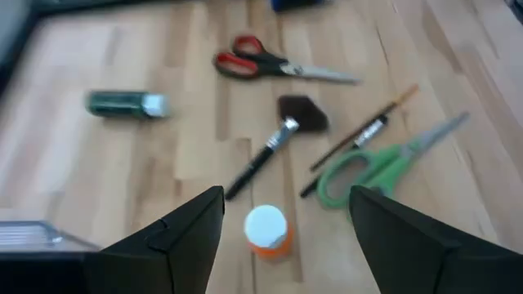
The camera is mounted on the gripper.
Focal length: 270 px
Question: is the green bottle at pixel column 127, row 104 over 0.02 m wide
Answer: Yes

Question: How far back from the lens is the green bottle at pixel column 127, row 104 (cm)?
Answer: Estimated at 31.2 cm.

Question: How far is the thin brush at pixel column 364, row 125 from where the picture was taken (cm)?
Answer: Roughly 29.5 cm.

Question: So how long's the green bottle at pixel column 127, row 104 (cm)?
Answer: That's around 9.9 cm.

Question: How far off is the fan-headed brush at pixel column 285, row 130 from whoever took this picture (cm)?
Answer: Looks like 29.6 cm.

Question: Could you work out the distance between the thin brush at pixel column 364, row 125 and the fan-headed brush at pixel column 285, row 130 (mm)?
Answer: Looks like 89 mm.

